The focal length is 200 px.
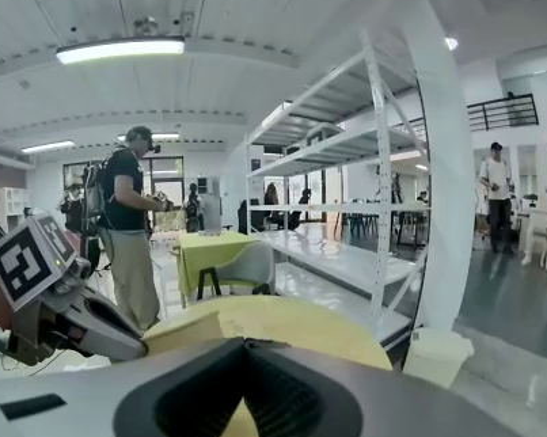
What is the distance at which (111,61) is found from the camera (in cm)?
164.2

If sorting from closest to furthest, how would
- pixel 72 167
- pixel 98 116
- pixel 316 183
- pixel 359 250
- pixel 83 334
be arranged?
pixel 83 334 < pixel 359 250 < pixel 98 116 < pixel 72 167 < pixel 316 183

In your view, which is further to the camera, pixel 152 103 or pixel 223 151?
pixel 223 151

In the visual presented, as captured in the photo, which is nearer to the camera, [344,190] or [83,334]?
[83,334]

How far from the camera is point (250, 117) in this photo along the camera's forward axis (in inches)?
151.92

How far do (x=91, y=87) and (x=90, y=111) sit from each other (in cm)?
85.0

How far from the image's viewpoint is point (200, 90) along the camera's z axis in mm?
2780

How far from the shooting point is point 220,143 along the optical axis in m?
5.087

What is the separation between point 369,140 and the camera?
1.243 metres

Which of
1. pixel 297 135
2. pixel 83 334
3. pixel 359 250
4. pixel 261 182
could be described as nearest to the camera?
pixel 83 334

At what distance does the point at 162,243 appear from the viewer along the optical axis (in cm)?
479.2

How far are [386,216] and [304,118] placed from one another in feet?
4.354

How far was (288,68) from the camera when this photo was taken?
7.222 feet

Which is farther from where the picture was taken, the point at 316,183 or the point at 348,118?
the point at 316,183

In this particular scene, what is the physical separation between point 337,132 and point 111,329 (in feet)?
5.794

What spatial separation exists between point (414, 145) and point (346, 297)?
1375 mm

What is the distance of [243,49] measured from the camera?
192.5 cm

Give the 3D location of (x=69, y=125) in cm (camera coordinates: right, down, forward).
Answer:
(-359.7, -180.3, 249.1)

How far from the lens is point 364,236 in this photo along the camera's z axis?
4.570 m

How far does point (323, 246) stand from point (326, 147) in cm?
99.1

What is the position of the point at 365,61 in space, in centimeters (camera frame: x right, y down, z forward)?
(53.2, -86.8, 96.8)

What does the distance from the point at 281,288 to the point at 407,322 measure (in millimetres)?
1223

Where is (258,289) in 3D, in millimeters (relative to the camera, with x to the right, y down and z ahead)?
(-70, 359, 991)
